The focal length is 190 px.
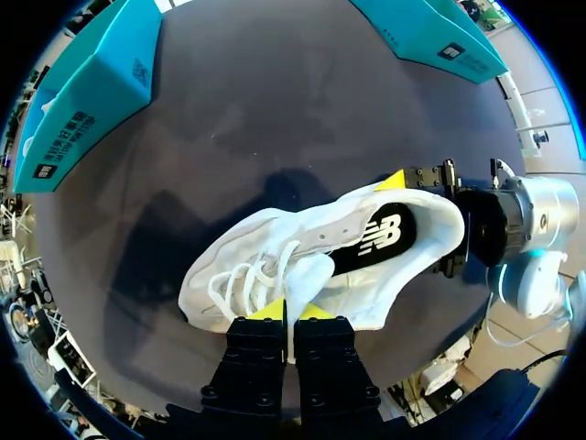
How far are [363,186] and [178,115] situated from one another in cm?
25.7

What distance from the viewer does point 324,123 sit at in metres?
0.210

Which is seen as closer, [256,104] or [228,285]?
[228,285]

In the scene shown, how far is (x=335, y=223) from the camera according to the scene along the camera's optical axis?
13.2 cm

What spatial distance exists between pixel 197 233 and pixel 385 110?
29.8cm

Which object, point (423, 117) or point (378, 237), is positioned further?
point (423, 117)

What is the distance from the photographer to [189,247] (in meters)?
0.211

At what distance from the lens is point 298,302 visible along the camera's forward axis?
4.17 inches

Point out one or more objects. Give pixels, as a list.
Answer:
- white tongue (311, 276)

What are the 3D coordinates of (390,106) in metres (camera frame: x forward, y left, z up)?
(0.215, -0.143, 0.170)

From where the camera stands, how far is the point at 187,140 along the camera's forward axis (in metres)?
0.197

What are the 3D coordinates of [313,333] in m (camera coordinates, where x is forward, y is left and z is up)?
(0.079, -0.010, -0.050)

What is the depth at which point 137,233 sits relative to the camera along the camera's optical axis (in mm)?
201

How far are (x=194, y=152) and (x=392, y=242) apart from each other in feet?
0.813

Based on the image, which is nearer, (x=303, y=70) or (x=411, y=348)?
(x=303, y=70)

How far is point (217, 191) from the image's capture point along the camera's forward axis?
0.207m

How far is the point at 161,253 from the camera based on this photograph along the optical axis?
20.8 centimetres

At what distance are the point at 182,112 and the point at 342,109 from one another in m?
0.208
